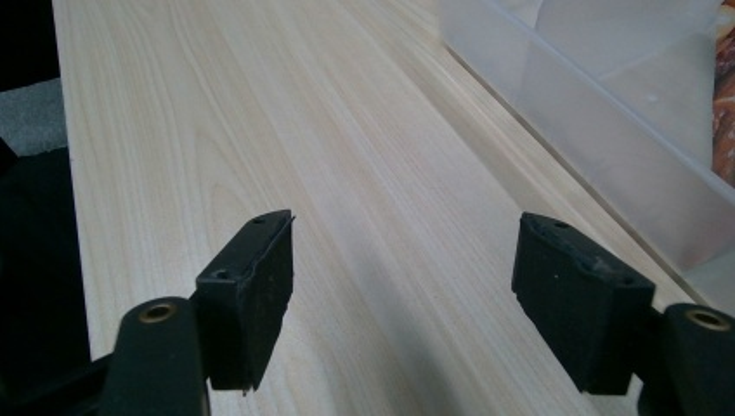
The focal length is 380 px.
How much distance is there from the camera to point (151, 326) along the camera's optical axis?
0.203 ft

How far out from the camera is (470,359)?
134 millimetres

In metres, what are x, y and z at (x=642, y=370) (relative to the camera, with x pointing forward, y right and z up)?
(0.067, 0.049, -0.029)

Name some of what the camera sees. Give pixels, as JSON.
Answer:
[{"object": "clear plastic tub", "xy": [609, 96]}]

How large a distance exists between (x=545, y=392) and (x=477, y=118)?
0.125 meters

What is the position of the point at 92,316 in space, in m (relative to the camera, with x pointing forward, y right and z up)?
(0.155, -0.114, -0.045)

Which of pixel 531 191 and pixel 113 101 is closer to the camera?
pixel 531 191

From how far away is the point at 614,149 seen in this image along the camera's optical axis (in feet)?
0.449

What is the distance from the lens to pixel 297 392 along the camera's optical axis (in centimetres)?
13.3

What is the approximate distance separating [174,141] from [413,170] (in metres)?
0.130

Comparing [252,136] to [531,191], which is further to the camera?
[252,136]

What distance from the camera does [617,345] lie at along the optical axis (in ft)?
0.225

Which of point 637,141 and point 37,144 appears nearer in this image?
point 637,141

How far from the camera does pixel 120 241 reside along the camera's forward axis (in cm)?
17.3

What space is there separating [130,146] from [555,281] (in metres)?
0.215

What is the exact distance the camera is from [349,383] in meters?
0.133

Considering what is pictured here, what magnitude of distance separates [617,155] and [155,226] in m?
0.197

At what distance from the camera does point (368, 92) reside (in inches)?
8.17
